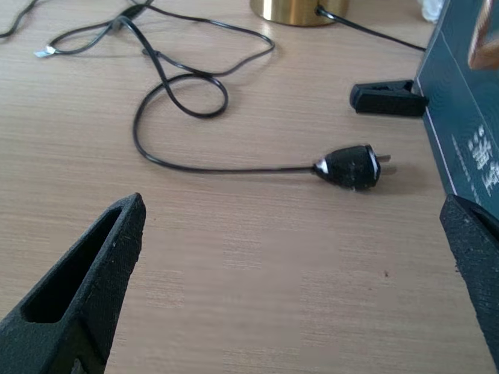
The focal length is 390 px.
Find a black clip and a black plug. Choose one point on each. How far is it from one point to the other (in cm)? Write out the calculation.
Black clip: at (378, 98), depth ≈ 33.6 cm
Black plug: at (348, 167), depth ≈ 27.1 cm
Difference in the image plane ≈ 7.9 cm
Depth difference = 33.6 - 27.1 = 6.5 cm
Straight-line distance = √(difference in the image plane² + depth difference²) = √(7.9² + 6.5²) = 10.2 cm
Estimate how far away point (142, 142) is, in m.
0.308
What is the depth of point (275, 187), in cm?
28.1
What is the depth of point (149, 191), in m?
0.273
